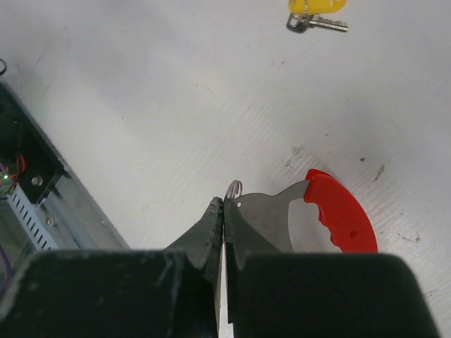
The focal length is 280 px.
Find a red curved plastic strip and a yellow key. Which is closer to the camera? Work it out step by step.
Red curved plastic strip: at (342, 214), depth ≈ 18.8 cm
Yellow key: at (317, 10), depth ≈ 23.5 cm
Compare the depths: 18.8 < 23.5
Closer to the camera: red curved plastic strip
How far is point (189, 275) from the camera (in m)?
0.037
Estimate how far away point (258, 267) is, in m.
0.033
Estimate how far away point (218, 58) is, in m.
0.272
